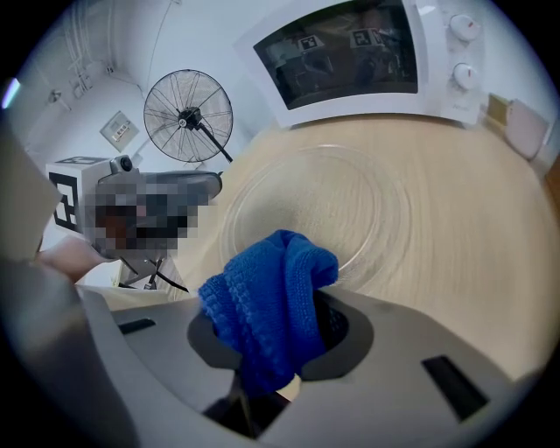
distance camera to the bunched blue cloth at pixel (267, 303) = 6.3 centimetres.
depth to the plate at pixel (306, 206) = 16.2 centimetres.
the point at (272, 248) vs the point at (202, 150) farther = The point at (202, 150).
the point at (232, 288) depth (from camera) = 6.2 centimetres.
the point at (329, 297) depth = 7.4 centimetres.
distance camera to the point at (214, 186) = 12.6 centimetres.
